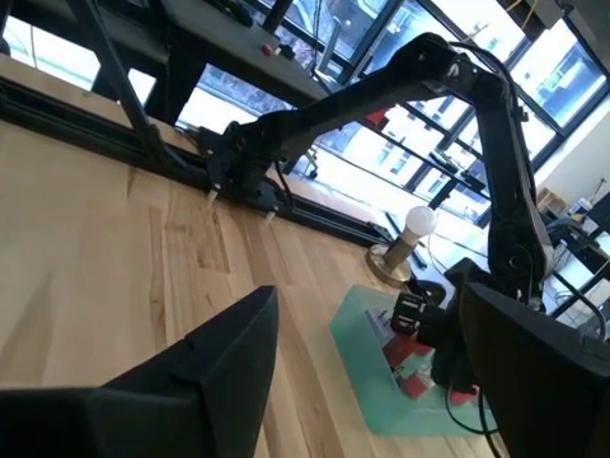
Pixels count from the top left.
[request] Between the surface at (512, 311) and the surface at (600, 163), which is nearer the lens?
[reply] surface at (512, 311)
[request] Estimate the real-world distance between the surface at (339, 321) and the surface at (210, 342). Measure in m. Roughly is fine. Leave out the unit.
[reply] 0.51
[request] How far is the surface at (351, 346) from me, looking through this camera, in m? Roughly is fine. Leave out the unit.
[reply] 0.53
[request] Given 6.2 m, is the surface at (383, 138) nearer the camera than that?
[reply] yes
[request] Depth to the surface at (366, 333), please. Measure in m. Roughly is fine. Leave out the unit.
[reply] 0.52
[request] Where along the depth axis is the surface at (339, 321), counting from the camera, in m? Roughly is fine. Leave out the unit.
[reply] 0.57
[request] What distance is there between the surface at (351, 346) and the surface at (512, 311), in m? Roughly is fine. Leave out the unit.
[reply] 0.47
